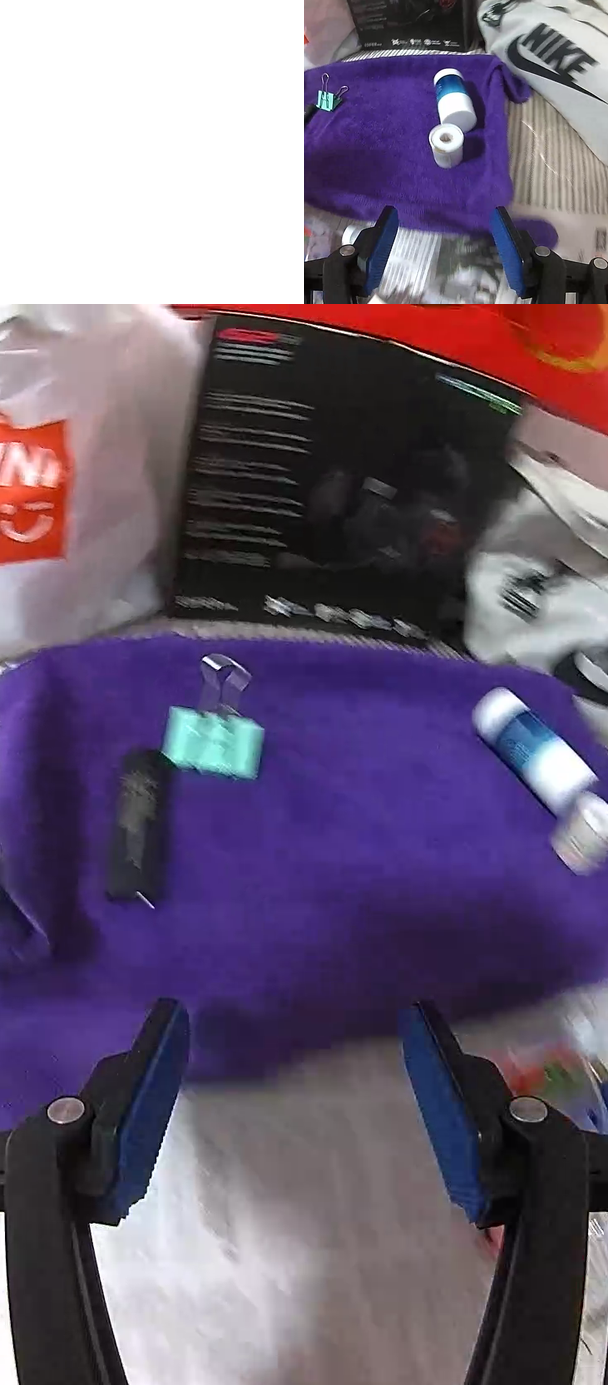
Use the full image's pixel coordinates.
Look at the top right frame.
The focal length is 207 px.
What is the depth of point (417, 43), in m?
0.321
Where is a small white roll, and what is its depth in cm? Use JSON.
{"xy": [446, 142], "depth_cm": 17.6}
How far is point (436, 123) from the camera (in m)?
0.228
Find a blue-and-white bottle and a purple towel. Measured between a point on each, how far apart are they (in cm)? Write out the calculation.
Blue-and-white bottle: pixel (454, 99), depth ≈ 19.7 cm
Purple towel: pixel (380, 144), depth ≈ 21.9 cm
Offset in the image plane ≈ 9.1 cm
Depth offset = 21.9 - 19.7 = 2.2 cm
Straight-line distance = √(offset in the image plane² + depth offset²) = √(9.1² + 2.2²) = 9.4 cm
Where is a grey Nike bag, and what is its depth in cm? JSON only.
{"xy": [592, 57], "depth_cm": 14.1}
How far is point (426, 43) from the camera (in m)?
0.318
